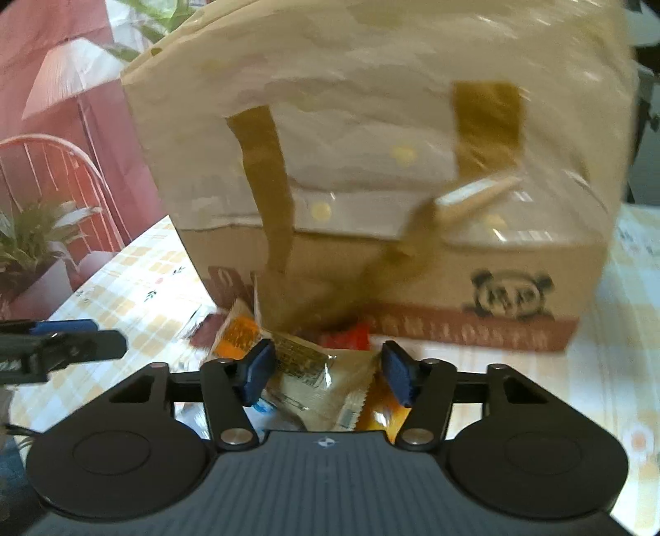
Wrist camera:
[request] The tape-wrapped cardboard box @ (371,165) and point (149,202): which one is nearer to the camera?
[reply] the tape-wrapped cardboard box @ (371,165)
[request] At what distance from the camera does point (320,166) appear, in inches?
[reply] around 5.5 inches
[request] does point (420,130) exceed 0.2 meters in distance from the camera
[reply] no
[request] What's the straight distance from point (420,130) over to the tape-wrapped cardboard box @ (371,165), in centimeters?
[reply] around 2.8 centimeters
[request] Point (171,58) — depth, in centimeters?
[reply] around 12.5 centimeters
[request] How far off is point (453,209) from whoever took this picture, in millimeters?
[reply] around 97 millimeters
